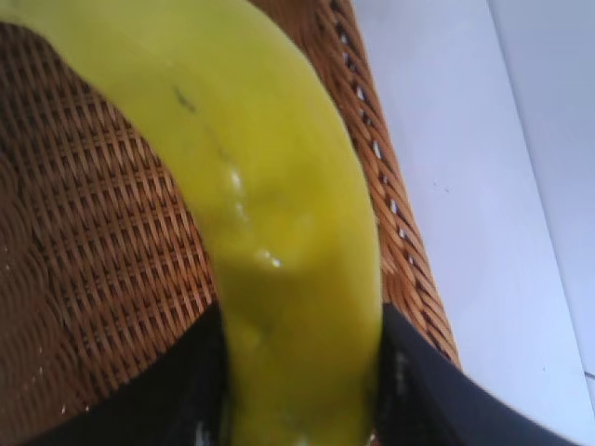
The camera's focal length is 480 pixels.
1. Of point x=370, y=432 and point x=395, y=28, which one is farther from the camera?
Point x=395, y=28
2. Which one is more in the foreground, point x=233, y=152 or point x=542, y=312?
Point x=233, y=152
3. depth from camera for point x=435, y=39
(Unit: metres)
Around 0.299 meters
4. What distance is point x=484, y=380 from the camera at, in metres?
Around 0.315 meters
